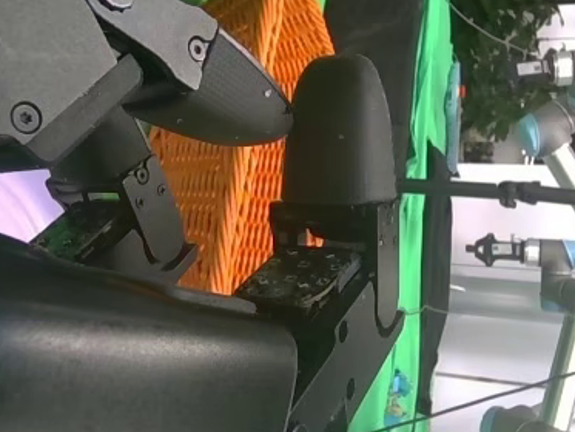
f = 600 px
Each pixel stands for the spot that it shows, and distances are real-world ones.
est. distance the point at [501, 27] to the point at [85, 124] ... 390.7 cm
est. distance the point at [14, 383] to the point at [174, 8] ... 8.0 cm
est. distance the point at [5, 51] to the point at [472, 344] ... 181.9 cm
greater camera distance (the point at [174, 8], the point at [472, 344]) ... the point at [472, 344]
